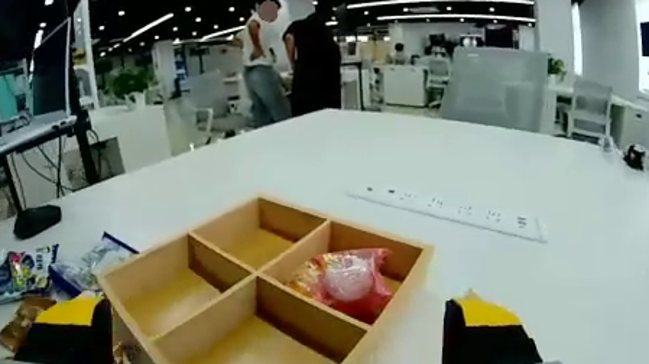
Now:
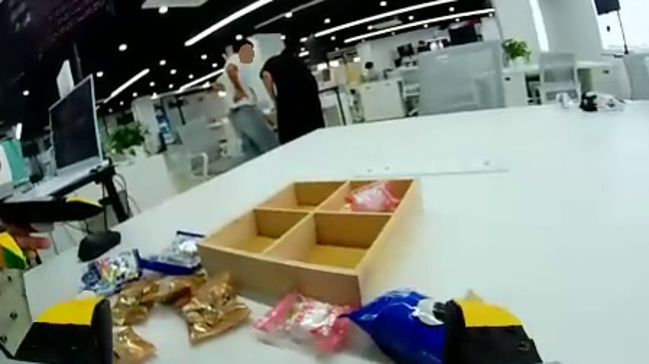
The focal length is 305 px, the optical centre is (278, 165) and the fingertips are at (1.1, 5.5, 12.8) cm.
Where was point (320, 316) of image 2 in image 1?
out of view
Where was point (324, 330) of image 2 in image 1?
out of view
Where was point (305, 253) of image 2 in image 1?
[230, 330]
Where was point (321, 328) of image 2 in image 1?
out of view
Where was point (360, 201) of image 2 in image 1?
[333, 279]
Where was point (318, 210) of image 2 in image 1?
[266, 272]
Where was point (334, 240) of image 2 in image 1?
[282, 319]
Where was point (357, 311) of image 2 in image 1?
out of view
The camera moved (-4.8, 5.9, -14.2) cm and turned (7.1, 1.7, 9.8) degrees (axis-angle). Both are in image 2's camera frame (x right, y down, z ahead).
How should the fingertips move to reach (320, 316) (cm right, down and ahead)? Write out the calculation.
In image 1: out of view, so can't triangulate
Estimated depth ~ 21.0 cm
Right of the camera ~ 3.2 cm
Down from the camera ~ 11.5 cm
From the fingertips = (right, down, depth) - fingertips = (3.2, 11.5, 21.0) - (1.1, 5.5, 12.8) = (2.1, 6.0, 8.2) cm
Would closing now pinch that exact spot? no
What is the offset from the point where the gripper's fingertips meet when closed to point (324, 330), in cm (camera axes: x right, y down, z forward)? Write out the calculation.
In image 1: out of view, so can't triangulate
Estimated depth ~ 19.9 cm
Right of the camera ~ 3.4 cm
Down from the camera ~ 12.1 cm
From the fingertips = (right, down, depth) - fingertips = (3.4, 12.1, 19.9) - (1.1, 5.5, 12.8) = (2.3, 6.6, 7.1) cm
Would closing now pinch that exact spot? no
